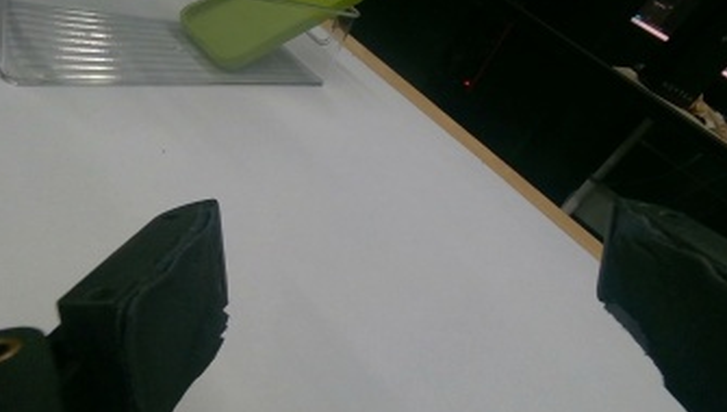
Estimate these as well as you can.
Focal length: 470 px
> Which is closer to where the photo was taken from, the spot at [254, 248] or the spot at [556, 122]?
The spot at [254, 248].
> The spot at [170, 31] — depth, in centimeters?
About 31.5 centimeters.
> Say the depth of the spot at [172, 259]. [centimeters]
About 7.3 centimeters.
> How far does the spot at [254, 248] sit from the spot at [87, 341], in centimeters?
About 18.6 centimeters.
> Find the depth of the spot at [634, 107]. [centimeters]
About 102.7 centimeters.
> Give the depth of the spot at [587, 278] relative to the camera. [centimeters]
About 38.9 centimeters.
